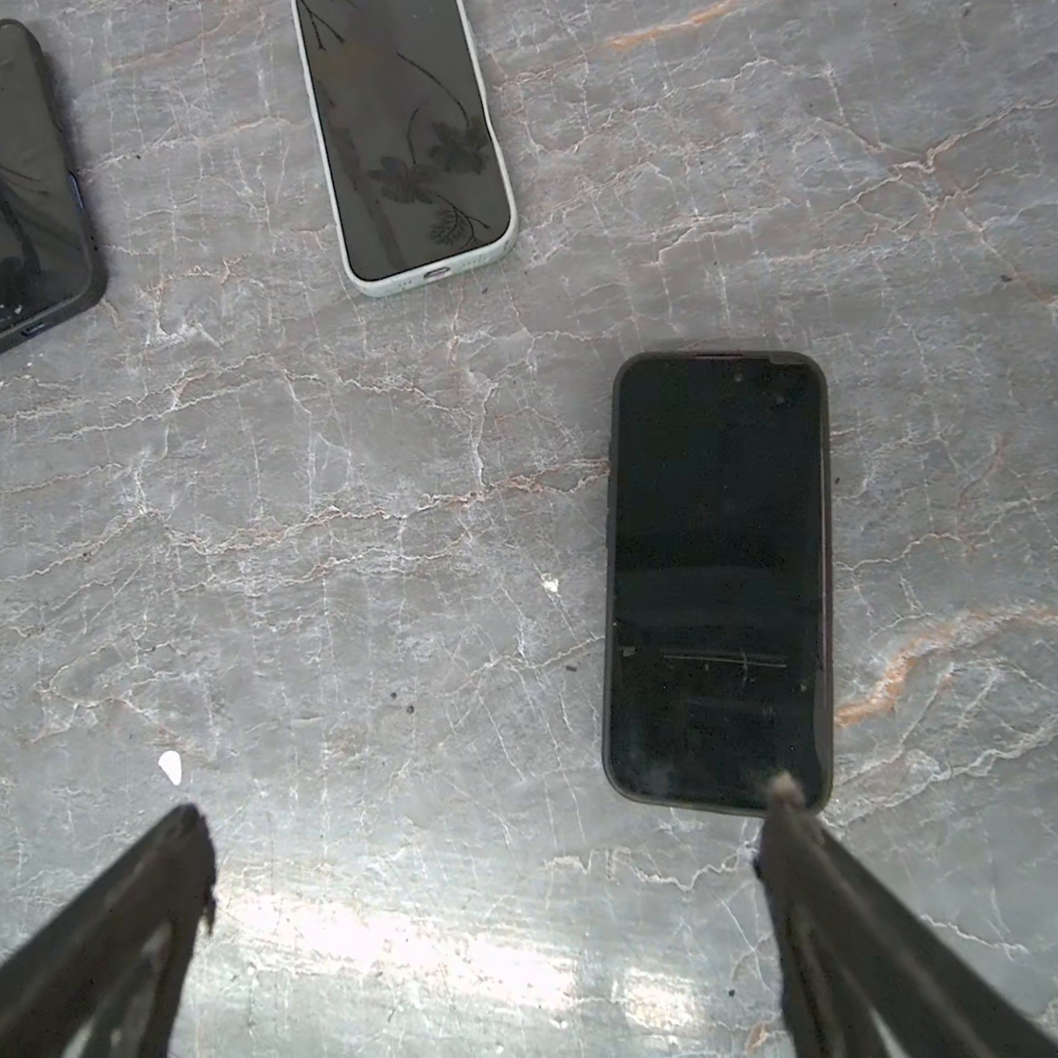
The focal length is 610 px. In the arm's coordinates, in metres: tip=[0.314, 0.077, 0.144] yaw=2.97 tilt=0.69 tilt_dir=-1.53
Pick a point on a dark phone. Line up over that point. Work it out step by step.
Dark phone: pixel (716, 583)
Going straight down, the gripper lands at: (536, 718)
Gap right in the image ≈ 0.064 m
Gap up in the image ≈ 0.044 m
Image right, in the arm's axes = (cos(yaw), sin(yaw)) = (cos(2.97), sin(2.97)) = (-0.985, 0.171)
Image up, in the arm's axes = (-sin(yaw), cos(yaw)) = (-0.171, -0.985)
Move = gap right × image right + gap up × image up = 0.064 × (-0.985, 0.171) + 0.044 × (-0.171, -0.985) = (-0.071, -0.032) m
Goal = tip + move = (0.314, 0.077) + (-0.071, -0.032) = (0.243, 0.045) m
Distance to move = √((-0.071)² + (-0.032)²) = 0.078 m
Lined up already (within 0.02 m)? 0.078 ≥ 0.02, so no
